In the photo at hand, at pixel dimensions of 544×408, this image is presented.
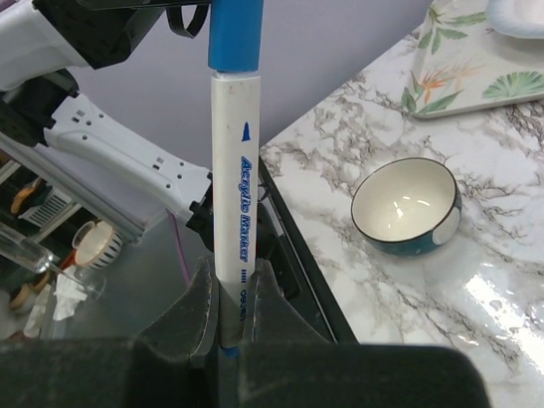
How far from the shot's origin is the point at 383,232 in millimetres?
458

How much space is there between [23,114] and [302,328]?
444 millimetres

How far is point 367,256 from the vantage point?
0.483 meters

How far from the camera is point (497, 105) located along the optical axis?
19.97 inches

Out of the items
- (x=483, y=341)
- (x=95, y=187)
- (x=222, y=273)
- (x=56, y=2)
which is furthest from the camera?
(x=95, y=187)

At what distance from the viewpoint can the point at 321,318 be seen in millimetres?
465

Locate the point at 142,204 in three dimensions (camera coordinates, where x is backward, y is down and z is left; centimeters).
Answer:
(-80.6, 0.1, 27.1)

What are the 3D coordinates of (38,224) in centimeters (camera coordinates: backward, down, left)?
(-229.8, 12.4, 142.1)

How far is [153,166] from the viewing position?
1.515 ft

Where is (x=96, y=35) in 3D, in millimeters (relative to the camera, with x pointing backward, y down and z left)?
(-253, -111, 115)

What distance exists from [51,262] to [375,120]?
641mm

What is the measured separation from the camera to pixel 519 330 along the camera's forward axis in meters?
0.348

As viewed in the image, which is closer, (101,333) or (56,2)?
(56,2)

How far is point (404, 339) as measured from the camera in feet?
1.303

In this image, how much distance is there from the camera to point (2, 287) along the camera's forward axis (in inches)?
102.70

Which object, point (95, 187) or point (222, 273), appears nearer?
point (222, 273)

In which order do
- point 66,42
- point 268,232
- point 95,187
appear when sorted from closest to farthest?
point 66,42, point 268,232, point 95,187

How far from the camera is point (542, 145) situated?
17.51 inches

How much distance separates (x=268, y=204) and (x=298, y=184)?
0.061 m

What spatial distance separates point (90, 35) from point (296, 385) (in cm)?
28.7

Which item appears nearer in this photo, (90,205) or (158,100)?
(158,100)

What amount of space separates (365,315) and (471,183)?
0.199 meters

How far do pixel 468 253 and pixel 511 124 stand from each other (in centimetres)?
18.2
